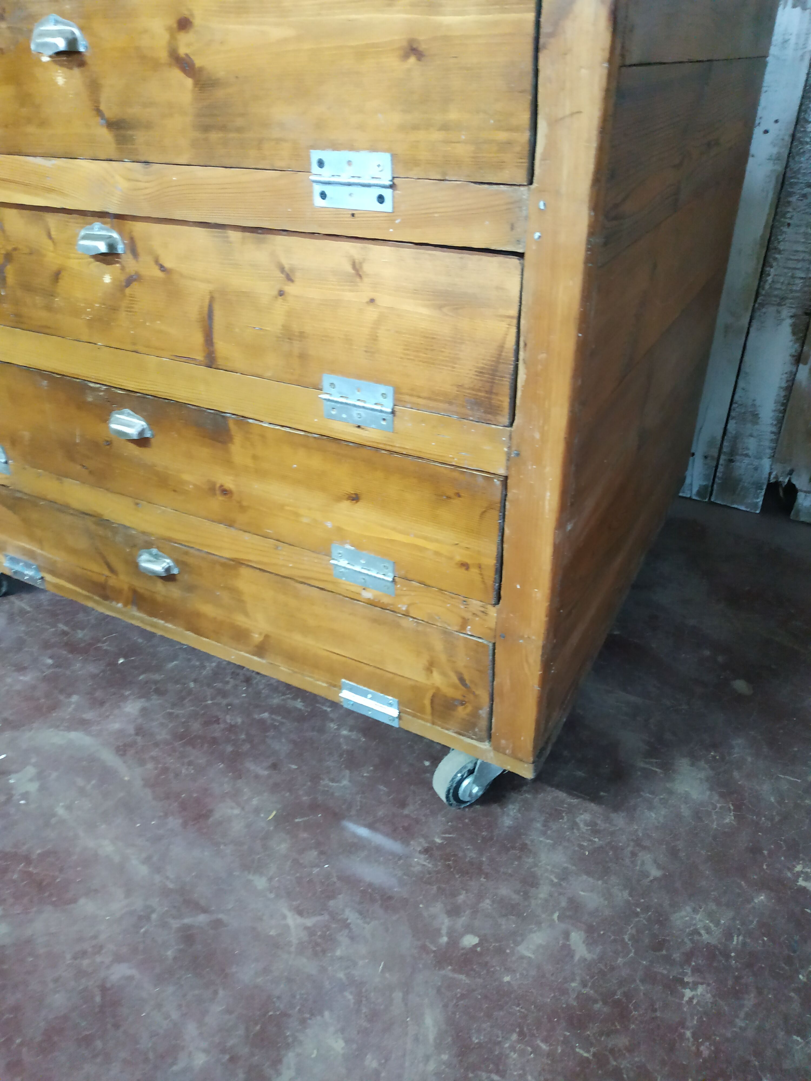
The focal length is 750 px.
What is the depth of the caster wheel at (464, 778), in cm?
90.5
